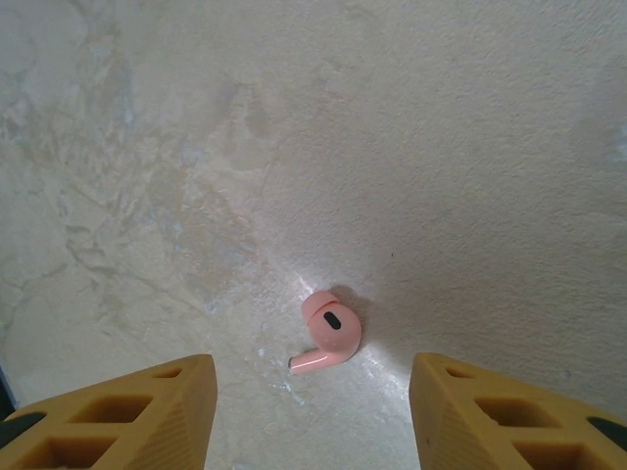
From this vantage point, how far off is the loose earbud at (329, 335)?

117 mm

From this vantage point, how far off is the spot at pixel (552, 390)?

96 mm

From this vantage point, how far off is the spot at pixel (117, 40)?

190 mm

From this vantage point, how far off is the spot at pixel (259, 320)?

145 mm

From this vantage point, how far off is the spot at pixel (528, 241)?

98 mm

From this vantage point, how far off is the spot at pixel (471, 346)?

106 mm

